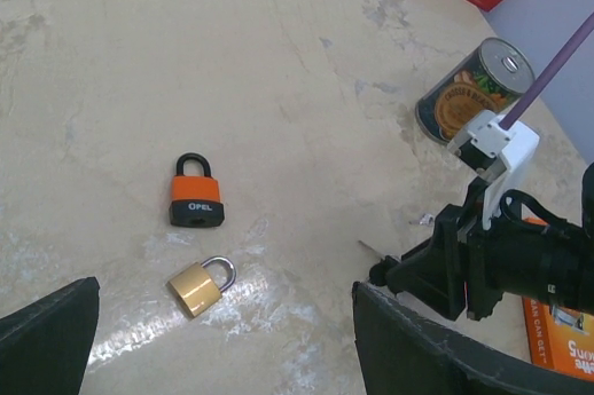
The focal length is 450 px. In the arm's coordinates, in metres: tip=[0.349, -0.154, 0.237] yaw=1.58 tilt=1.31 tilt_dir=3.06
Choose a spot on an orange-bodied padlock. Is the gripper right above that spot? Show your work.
Orange-bodied padlock: at (196, 207)
Going straight down, the gripper lands at: (144, 370)
Error right in the picture ≈ 0.029 m
Error up in the picture ≈ 0.130 m
Picture right, in the arm's axes = (cos(yaw), sin(yaw)) = (cos(1.58), sin(1.58)) = (-0.009, 1.000)
Picture up, in the arm's axes = (-sin(yaw), cos(yaw)) = (-1.000, -0.009)
Move = error right × picture right + error up × picture up = 0.029 × (-0.009, 1.000) + 0.130 × (-1.000, -0.009) = (-0.130, 0.028) m
Target = tip + move = (0.349, -0.154) + (-0.130, 0.028) = (0.219, -0.126) m
Distance to move = √((-0.130)² + 0.028²) = 0.133 m
Lined up (within 0.02 m)? 0.133 ≥ 0.02, so no
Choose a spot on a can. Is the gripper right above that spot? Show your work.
Can: at (494, 74)
Going straight down, the gripper lands at: (144, 370)
Error right in the picture ≈ 0.319 m
Error up in the picture ≈ 0.290 m
Picture right, in the arm's axes = (cos(yaw), sin(yaw)) = (cos(1.58), sin(1.58)) = (-0.009, 1.000)
Picture up, in the arm's axes = (-sin(yaw), cos(yaw)) = (-1.000, -0.009)
Move = error right × picture right + error up × picture up = 0.319 × (-0.009, 1.000) + 0.290 × (-1.000, -0.009) = (-0.293, 0.316) m
Target = tip + move = (0.349, -0.154) + (-0.293, 0.316) = (0.056, 0.162) m
Distance to move = √((-0.293)² + 0.316²) = 0.431 m
Lined up (within 0.02 m)? 0.431 ≥ 0.02, so no
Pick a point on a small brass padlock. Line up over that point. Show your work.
Small brass padlock: at (193, 284)
Going straight down, the gripper lands at: (144, 370)
Error right in the picture ≈ 0.032 m
Error up in the picture ≈ 0.067 m
Picture right, in the arm's axes = (cos(yaw), sin(yaw)) = (cos(1.58), sin(1.58)) = (-0.009, 1.000)
Picture up, in the arm's axes = (-sin(yaw), cos(yaw)) = (-1.000, -0.009)
Move = error right × picture right + error up × picture up = 0.032 × (-0.009, 1.000) + 0.067 × (-1.000, -0.009) = (-0.067, 0.031) m
Target = tip + move = (0.349, -0.154) + (-0.067, 0.031) = (0.282, -0.123) m
Distance to move = √((-0.067)² + 0.031²) = 0.074 m
Lined up before moving (within 0.02 m)? 0.074 ≥ 0.02, so no
